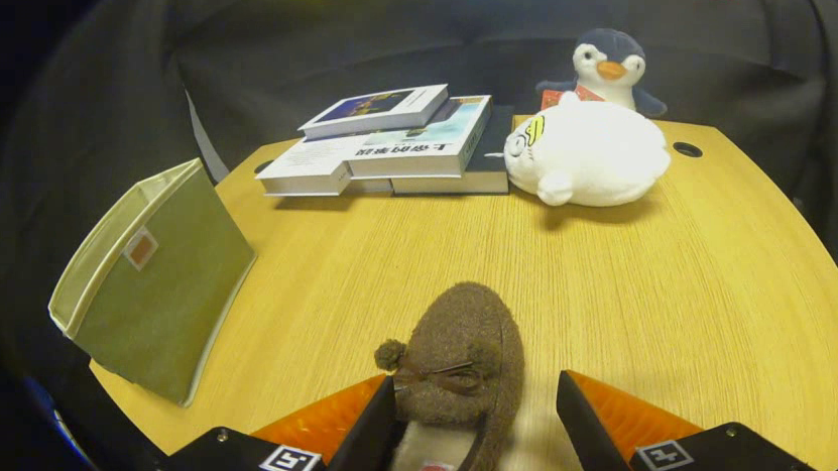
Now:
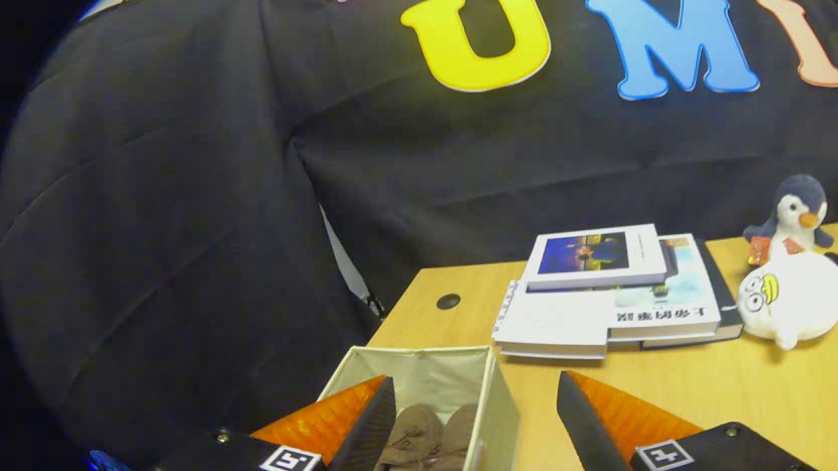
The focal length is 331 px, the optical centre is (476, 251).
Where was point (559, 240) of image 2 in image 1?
[354, 100]
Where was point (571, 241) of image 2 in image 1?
[362, 100]
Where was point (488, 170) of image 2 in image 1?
[319, 54]
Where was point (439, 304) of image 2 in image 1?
[256, 169]
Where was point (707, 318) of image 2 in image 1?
[444, 152]
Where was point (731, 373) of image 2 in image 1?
[481, 230]
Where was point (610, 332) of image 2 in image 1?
[347, 166]
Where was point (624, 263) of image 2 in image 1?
[389, 108]
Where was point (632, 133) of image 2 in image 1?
[453, 11]
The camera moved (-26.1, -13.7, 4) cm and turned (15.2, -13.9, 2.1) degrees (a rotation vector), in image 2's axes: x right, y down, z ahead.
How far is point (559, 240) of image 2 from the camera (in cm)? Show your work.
In image 1: (354, 100)
Lens distortion: too large to triangulate
Depth by eye ~ 62.9 cm
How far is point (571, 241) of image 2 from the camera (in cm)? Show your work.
In image 1: (362, 100)
Lens distortion: too large to triangulate
Depth by eye ~ 61.1 cm
